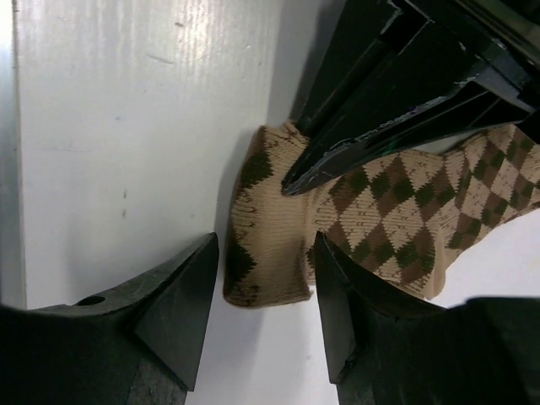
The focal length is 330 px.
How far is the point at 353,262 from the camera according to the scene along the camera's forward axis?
0.352ft

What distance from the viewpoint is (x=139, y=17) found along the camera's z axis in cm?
11.9

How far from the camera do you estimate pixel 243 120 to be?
0.478ft

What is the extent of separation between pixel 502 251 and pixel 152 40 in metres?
0.291

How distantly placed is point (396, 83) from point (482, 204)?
15.7cm

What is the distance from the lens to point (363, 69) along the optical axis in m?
0.114

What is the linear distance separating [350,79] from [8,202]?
0.128 meters

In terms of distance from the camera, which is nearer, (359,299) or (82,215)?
(359,299)

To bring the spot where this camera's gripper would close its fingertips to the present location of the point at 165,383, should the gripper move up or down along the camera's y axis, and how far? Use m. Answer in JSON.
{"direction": "down", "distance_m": 0.028}

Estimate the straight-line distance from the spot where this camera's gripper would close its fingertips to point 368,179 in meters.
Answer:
0.066

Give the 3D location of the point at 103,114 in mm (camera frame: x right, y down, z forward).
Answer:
(-64, -32, 122)

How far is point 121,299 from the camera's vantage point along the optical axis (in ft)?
0.253

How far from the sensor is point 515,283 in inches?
11.45

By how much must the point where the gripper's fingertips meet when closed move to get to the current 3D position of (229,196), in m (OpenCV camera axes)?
(-0.016, -0.021, 0.002)

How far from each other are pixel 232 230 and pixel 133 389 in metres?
0.081

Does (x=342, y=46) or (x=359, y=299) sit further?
(x=342, y=46)

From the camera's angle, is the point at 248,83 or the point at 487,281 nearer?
the point at 248,83

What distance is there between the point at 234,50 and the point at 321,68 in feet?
0.126

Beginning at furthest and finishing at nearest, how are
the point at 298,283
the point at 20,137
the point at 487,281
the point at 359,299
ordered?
the point at 487,281, the point at 298,283, the point at 20,137, the point at 359,299

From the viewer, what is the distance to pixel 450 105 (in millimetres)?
127

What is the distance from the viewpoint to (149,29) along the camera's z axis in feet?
0.399

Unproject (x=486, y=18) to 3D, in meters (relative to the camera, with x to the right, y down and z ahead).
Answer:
(0.056, -0.049, 0.088)

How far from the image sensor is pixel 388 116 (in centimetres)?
10.7

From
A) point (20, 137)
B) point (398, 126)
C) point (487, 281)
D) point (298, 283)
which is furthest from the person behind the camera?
point (487, 281)

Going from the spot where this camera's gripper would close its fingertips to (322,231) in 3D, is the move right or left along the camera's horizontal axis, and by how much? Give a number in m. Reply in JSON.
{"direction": "right", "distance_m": 0.028}

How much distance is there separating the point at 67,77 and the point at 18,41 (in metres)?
0.016

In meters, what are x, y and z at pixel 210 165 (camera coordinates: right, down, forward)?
(-0.029, -0.015, 0.144)
